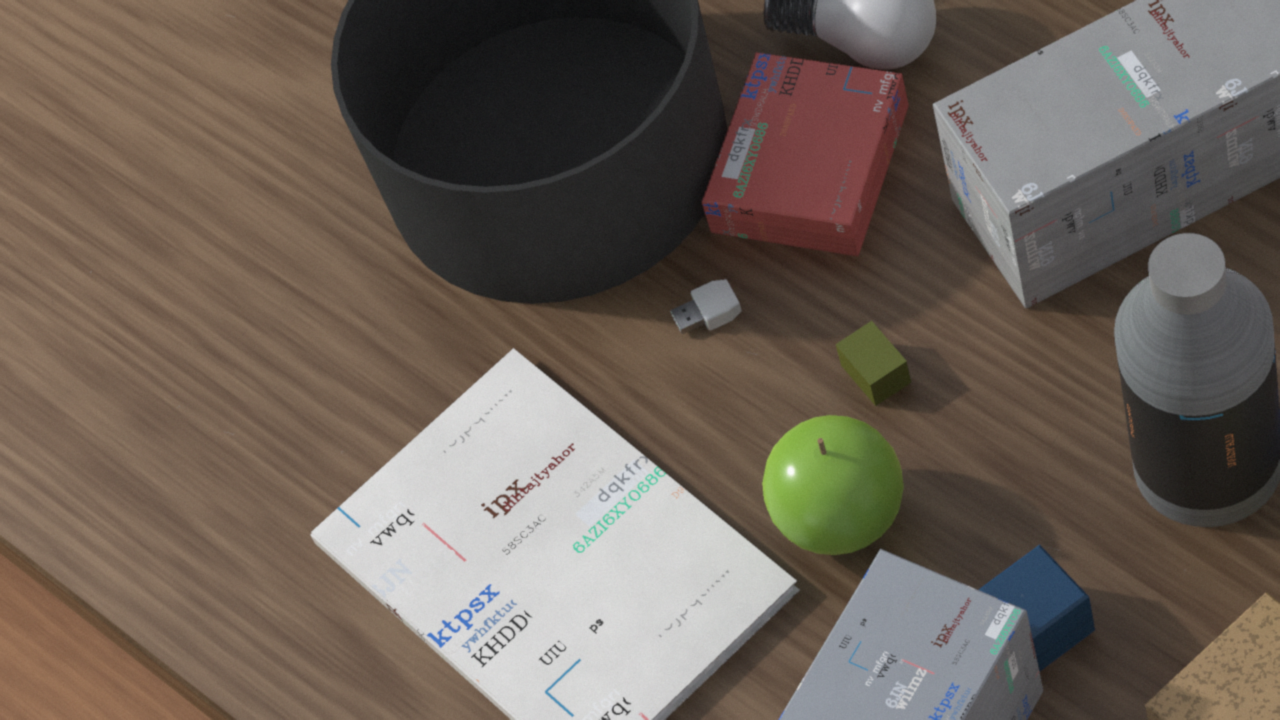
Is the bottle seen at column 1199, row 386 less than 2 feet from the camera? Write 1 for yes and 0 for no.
0
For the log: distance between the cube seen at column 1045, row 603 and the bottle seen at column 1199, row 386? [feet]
0.4 feet
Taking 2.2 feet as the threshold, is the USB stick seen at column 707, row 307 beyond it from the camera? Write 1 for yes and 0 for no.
1
